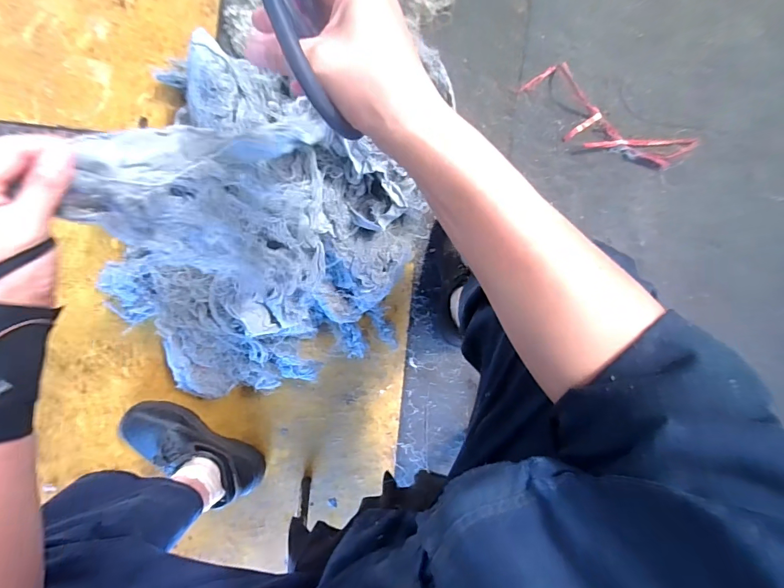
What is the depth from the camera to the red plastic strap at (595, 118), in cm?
77.8
